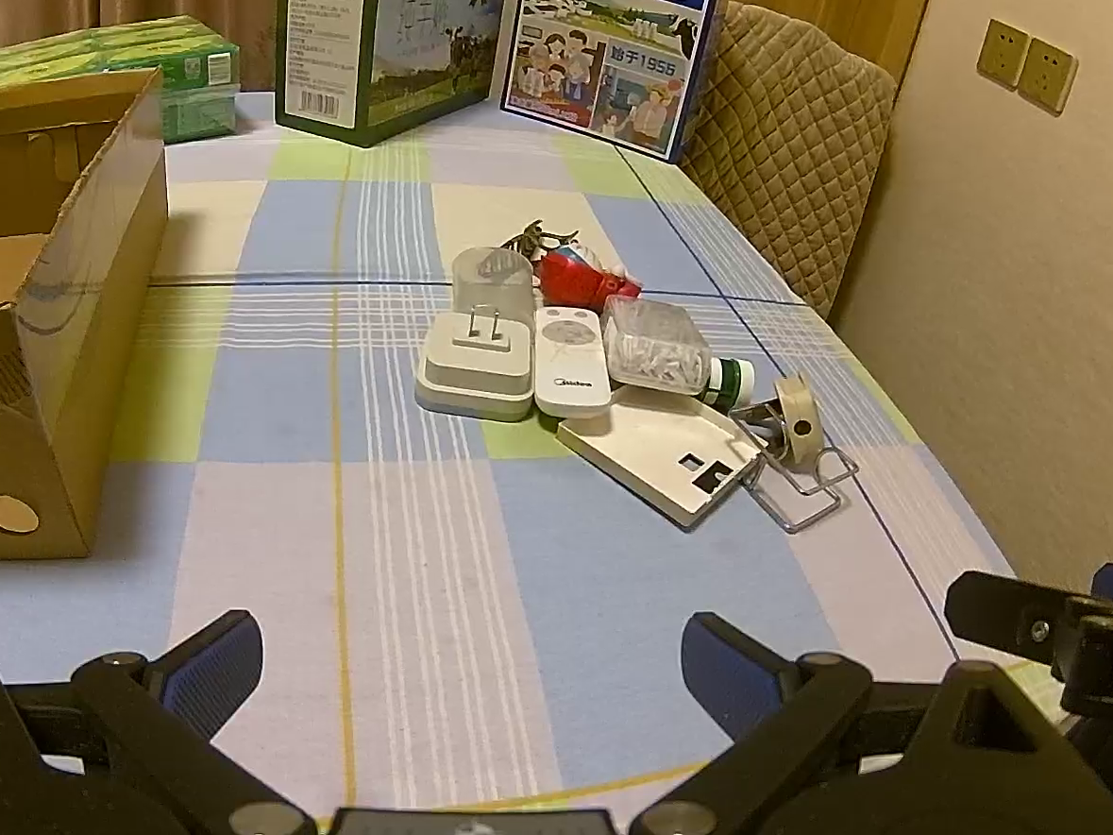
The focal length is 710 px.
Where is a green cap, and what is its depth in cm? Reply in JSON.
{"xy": [723, 383], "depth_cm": 39.8}
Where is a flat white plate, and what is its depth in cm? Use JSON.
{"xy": [663, 452], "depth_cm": 37.5}
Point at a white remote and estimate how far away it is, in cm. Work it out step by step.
Pixel: (570, 374)
Endpoints: (534, 362), (605, 362)
Size in the image = 605 - 534 = 71 px
True size ≈ 4.1 cm
Distance = focal length * true size / size in the image = 710 * 4.1 / 71 = 41.0 cm
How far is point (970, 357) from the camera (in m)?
0.827
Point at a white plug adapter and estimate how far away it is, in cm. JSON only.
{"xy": [476, 363], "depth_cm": 37.2}
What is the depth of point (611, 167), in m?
0.703
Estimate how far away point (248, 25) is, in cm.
137.0
